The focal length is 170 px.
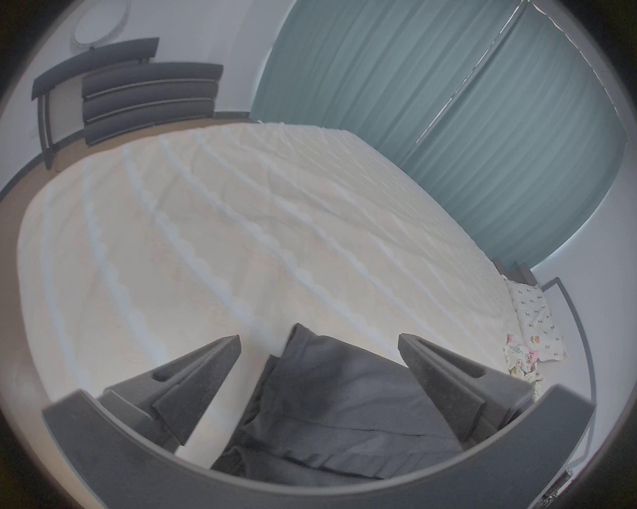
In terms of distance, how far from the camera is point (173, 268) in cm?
13.8

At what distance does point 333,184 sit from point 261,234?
8.94 inches

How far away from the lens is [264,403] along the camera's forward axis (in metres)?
0.10

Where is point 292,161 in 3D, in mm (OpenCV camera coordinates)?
(-57, -212, 364)

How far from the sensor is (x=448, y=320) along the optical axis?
28.6 centimetres

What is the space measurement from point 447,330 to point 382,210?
30.2 cm

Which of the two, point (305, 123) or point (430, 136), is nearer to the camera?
point (430, 136)

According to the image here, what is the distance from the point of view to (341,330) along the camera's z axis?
7.30 inches

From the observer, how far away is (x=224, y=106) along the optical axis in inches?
51.95

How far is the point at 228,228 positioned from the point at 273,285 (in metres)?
0.09

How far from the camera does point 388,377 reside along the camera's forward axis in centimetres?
16.0

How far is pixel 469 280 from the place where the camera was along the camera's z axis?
0.47 metres

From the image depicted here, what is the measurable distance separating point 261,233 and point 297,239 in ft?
0.16

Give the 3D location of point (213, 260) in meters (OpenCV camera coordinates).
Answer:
(-0.109, 0.006, 0.163)

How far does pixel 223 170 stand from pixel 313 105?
64.51 inches

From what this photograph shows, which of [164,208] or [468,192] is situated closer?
[164,208]

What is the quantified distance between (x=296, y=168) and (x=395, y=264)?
281 millimetres

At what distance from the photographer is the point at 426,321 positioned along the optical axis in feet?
0.83

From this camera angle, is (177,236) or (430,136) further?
(430,136)

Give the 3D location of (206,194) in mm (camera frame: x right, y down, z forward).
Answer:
(-158, -85, 210)

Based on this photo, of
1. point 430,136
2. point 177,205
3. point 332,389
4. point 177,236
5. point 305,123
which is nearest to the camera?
point 332,389

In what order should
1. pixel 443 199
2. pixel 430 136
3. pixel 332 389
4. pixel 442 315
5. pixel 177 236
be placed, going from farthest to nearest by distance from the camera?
pixel 443 199, pixel 430 136, pixel 442 315, pixel 177 236, pixel 332 389

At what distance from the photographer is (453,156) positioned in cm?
99.0
